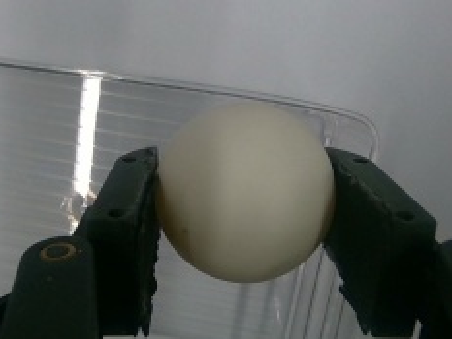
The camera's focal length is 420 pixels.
**Question:** Quick check: width of the white ball?
**Answer:** My estimate is 3.4 cm.

